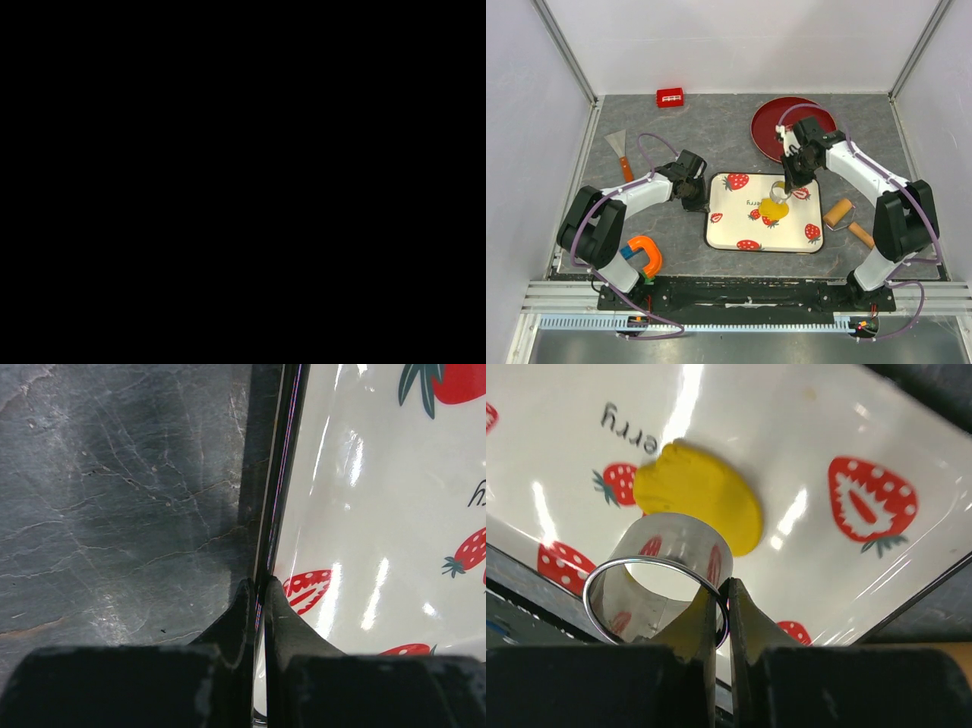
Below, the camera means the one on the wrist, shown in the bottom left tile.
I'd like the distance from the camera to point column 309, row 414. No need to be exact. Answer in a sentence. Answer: I'd estimate 5 inches.
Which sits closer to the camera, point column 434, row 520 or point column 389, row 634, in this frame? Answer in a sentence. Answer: Pretty sure it's point column 434, row 520.
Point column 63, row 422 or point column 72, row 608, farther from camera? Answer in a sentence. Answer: Point column 72, row 608 is more distant.
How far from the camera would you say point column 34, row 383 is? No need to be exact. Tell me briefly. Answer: Depth: 4 inches.
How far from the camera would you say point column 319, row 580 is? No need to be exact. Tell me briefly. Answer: About 7 inches from the camera.
